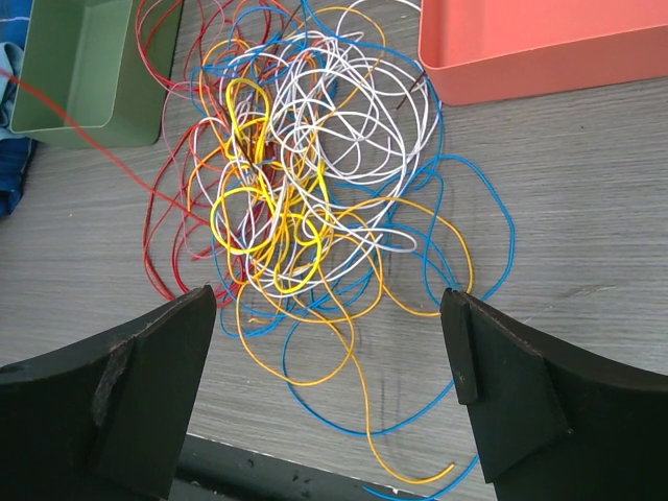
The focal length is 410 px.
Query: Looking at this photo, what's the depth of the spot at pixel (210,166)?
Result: 41 centimeters
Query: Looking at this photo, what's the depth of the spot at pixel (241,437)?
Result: 36 centimeters
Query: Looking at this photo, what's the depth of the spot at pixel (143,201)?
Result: 44 centimeters
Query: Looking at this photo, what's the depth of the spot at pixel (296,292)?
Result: 33 centimeters
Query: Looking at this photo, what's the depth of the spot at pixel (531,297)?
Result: 27 centimeters
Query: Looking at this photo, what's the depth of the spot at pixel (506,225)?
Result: 28 centimeters
